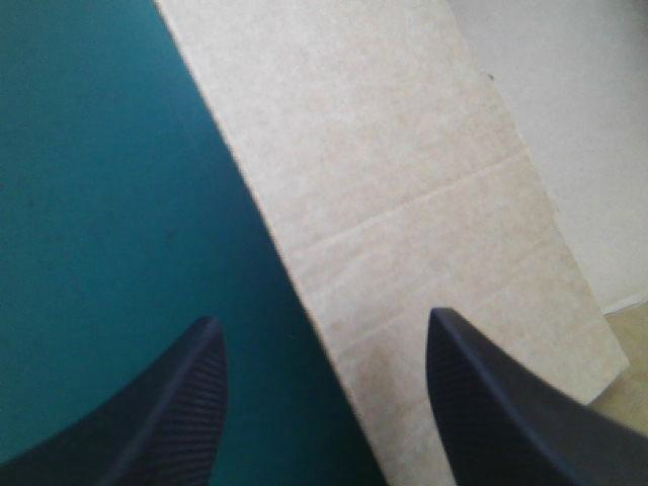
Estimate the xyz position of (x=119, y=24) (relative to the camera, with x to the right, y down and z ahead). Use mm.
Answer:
(-105, -101, 265)

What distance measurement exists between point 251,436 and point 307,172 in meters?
0.167

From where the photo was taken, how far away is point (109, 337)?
0.847 ft

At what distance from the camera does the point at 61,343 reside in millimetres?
261

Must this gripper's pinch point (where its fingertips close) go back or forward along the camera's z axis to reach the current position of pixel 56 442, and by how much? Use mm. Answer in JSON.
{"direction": "back", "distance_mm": 50}

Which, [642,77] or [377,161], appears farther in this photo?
[642,77]

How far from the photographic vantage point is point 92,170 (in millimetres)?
263

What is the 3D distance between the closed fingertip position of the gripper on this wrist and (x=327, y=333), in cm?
0.8

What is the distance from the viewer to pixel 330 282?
0.431 ft

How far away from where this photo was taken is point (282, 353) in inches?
9.77

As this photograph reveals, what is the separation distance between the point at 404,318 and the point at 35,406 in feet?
0.721

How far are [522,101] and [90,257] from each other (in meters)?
0.230

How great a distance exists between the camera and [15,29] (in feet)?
0.887

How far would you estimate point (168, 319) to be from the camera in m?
0.255

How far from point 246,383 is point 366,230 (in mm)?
143

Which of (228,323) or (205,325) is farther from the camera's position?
(228,323)

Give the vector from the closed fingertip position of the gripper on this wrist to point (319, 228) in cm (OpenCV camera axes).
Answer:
(-0.2, -2.9, 1.3)

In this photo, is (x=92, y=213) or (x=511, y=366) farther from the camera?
(x=92, y=213)

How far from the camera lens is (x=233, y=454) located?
249 millimetres

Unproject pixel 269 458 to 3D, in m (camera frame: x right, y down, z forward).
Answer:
(-0.024, 0.117, 0.247)

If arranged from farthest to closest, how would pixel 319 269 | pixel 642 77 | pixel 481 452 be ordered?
pixel 642 77 → pixel 319 269 → pixel 481 452

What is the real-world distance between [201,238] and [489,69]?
16.4 cm

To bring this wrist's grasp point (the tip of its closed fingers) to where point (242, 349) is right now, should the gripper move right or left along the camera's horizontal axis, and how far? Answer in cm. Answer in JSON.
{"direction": "left", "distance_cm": 4.0}

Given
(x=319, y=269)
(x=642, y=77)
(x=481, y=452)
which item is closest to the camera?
(x=481, y=452)

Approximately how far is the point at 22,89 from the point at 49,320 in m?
0.123

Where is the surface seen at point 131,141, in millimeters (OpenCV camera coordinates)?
(-98, -40, 261)

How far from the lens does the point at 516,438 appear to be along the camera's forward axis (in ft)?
0.230
